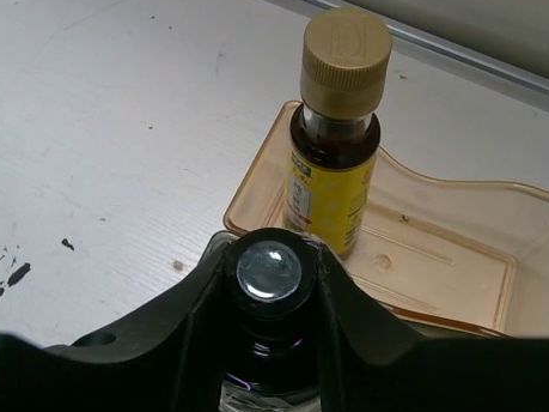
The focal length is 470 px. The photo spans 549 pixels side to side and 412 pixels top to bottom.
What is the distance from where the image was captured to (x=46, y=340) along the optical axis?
255 millimetres

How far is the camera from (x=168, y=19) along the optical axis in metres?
0.36

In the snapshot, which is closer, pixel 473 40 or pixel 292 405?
pixel 292 405

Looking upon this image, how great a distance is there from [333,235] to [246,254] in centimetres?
11.0

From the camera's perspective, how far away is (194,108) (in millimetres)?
323

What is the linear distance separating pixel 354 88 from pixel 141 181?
0.617 ft

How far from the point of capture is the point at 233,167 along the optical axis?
303mm

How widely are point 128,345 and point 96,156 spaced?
0.845 ft

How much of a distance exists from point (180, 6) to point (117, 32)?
5.2 centimetres

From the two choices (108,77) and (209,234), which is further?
(108,77)

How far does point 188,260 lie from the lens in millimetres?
275

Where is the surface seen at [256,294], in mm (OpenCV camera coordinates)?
(-4, 22, 118)

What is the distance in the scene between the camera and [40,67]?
1.109 feet

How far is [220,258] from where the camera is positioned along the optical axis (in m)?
0.13

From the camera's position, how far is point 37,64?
0.34m

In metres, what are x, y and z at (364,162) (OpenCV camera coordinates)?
(0.035, -0.017, 0.181)

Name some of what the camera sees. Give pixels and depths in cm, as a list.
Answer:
- squat black-capped bottle [273,268]: 12.1 cm
- tan tray [485,256]: 27.5 cm

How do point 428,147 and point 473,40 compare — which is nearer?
point 428,147
